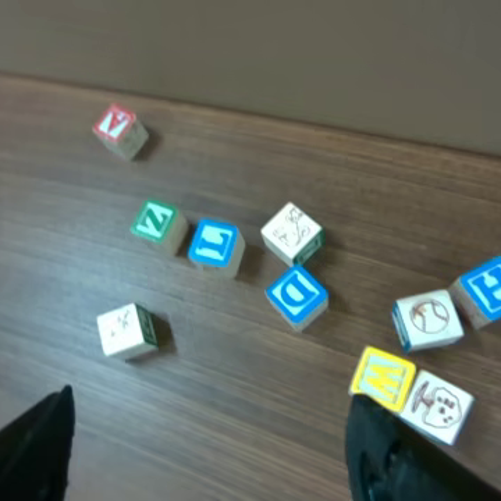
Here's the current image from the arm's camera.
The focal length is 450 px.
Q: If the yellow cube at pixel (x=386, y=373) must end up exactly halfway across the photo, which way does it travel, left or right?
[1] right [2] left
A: 2
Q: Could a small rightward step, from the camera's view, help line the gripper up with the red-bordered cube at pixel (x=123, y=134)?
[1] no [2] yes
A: 1
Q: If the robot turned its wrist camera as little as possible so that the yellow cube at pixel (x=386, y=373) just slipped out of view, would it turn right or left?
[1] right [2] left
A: 2
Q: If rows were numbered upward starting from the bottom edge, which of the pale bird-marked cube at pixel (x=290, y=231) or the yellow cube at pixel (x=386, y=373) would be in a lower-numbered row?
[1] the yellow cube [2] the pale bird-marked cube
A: 1
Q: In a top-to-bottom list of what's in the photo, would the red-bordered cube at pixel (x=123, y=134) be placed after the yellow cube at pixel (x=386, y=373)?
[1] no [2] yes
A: 1
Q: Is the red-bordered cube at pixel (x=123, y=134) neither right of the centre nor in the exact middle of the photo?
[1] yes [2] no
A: 1
